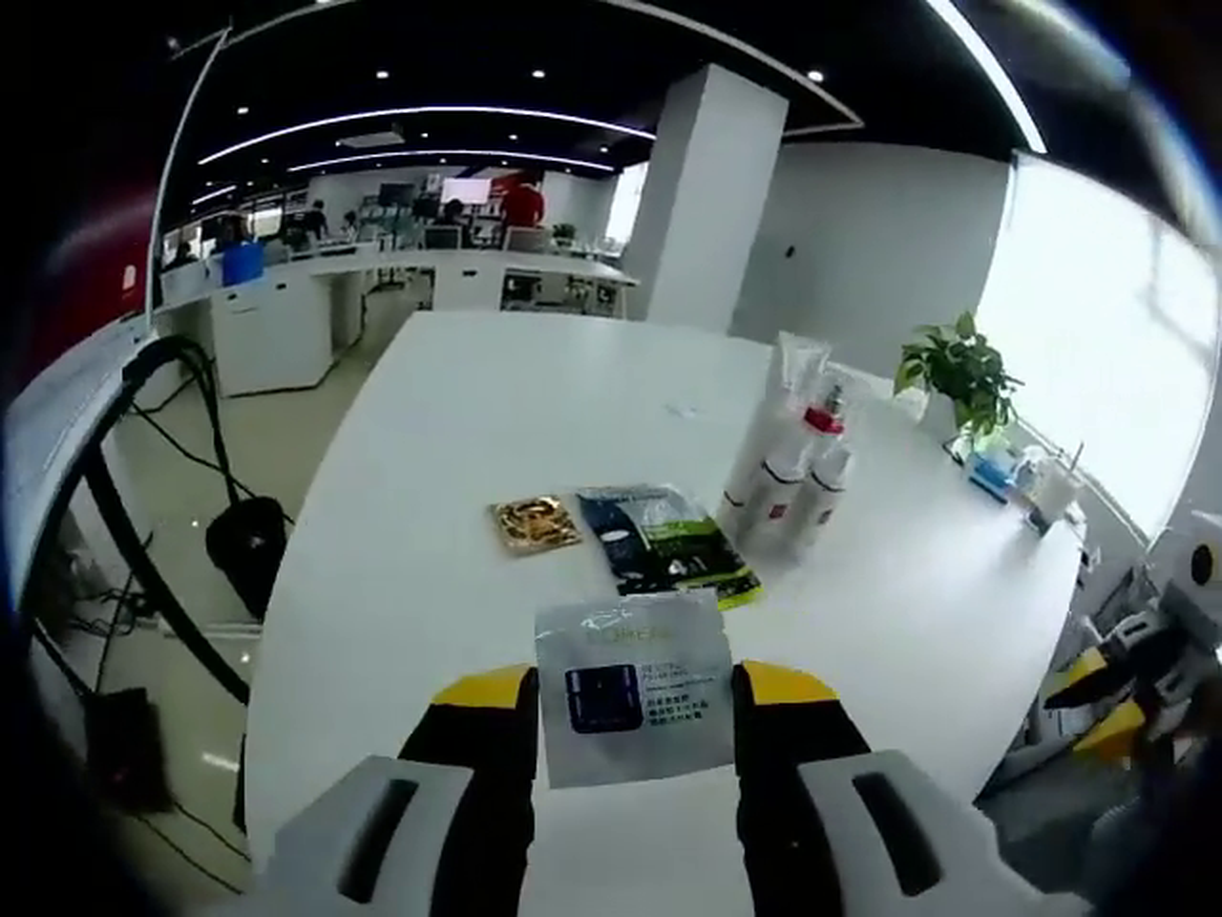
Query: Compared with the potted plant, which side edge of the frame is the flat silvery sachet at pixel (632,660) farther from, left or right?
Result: right
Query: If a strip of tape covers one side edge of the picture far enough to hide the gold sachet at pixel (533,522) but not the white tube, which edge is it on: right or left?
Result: left
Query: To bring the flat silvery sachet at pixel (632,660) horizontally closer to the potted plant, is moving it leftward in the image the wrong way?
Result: yes
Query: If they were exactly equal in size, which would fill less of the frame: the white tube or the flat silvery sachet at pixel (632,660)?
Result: the white tube
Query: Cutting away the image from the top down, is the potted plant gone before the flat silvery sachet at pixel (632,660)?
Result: yes
